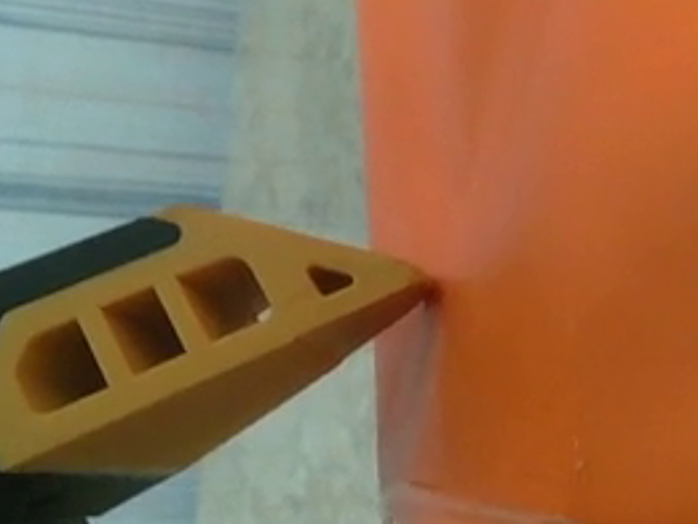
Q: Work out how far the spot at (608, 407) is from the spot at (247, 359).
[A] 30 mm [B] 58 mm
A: B
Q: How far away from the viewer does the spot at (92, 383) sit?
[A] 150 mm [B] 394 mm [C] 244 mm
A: A
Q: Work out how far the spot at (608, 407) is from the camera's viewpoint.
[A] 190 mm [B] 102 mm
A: B
